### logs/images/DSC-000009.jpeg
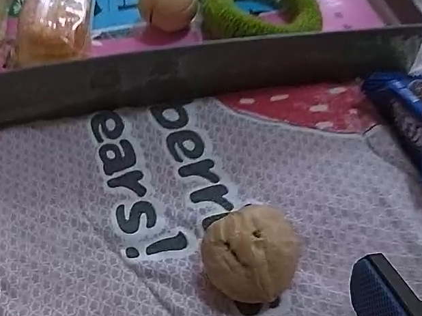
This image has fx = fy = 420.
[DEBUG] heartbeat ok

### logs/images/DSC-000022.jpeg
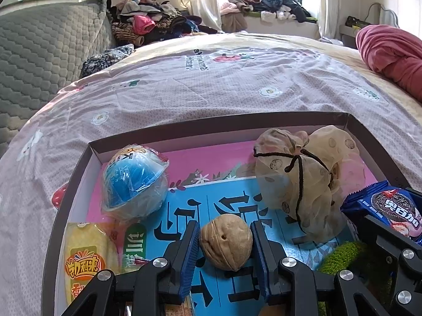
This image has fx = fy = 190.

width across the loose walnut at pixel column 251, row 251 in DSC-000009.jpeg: 3.4 cm.
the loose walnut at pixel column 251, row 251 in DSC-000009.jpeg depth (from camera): 13.0 cm.
